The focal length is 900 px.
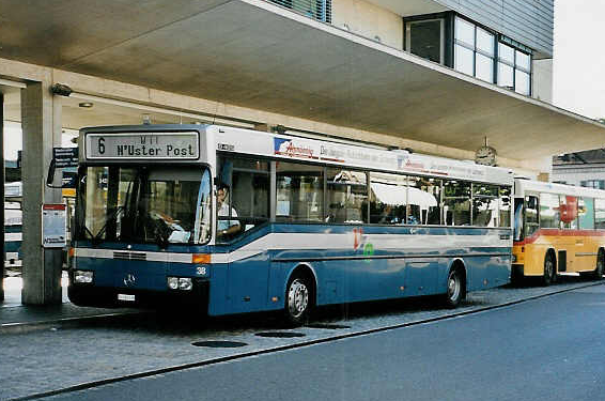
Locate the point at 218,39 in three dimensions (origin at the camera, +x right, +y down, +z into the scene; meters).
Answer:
(-1.65, -3.16, 17.84)

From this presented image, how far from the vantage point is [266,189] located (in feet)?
47.9

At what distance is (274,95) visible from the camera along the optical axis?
22.1 meters

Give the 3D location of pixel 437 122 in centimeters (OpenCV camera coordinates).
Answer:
(432, -249, 2900)

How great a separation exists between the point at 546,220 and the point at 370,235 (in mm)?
12084

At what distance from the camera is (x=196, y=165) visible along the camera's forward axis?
13600 millimetres

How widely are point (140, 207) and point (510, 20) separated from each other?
22.3 metres

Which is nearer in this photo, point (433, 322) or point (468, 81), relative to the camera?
point (433, 322)

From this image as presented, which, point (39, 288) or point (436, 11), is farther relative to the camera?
point (436, 11)

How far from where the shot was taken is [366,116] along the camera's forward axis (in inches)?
1031

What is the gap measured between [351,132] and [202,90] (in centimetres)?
785

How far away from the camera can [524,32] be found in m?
33.9

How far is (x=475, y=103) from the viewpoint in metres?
28.3

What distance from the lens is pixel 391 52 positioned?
22.2 meters

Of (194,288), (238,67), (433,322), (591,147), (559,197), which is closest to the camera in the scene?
(194,288)

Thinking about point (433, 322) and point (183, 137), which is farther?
point (433, 322)

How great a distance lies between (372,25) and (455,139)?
262 inches

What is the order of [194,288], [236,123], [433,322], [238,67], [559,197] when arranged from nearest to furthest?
[194,288] < [433,322] < [238,67] < [236,123] < [559,197]

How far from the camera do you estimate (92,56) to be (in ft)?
55.9

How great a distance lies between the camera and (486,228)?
21.4 meters

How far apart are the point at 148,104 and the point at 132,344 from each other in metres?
8.12

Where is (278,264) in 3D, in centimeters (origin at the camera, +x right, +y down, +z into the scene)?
(-39, 105, 1480)

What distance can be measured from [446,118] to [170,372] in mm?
20087
